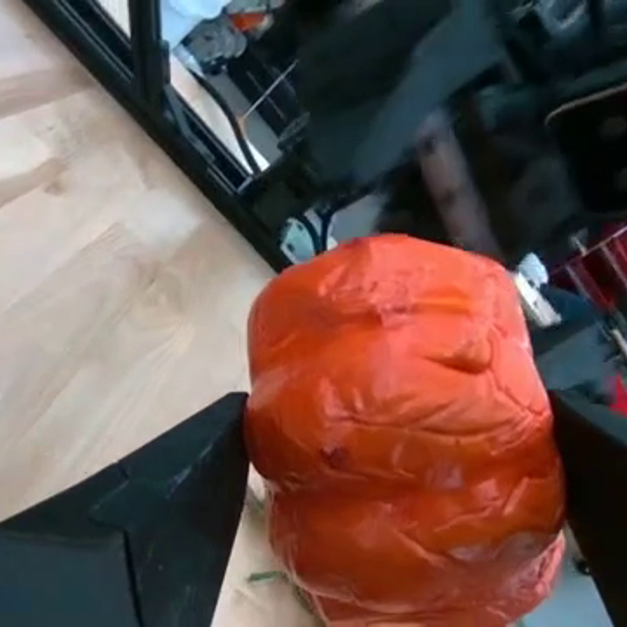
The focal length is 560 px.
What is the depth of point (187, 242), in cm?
45.7
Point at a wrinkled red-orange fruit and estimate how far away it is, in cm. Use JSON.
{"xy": [401, 429], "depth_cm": 8.4}
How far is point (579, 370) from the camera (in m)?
0.20
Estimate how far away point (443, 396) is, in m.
0.09
